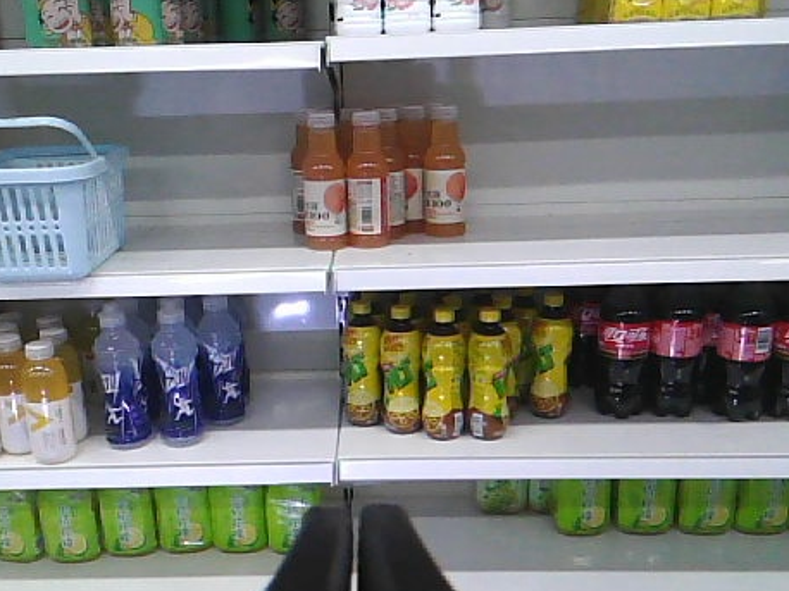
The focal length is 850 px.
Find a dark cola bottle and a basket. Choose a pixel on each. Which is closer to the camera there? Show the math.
Dark cola bottle: pixel (626, 314), depth ~ 133.1 cm
Basket: pixel (40, 209), depth ~ 111.9 cm
Compare the depths: 111.9 < 133.1
Answer: basket
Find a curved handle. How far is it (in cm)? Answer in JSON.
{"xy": [30, 123], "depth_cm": 109.1}
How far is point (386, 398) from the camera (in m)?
1.35
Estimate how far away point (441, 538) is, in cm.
151.6
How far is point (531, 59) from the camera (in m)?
1.39
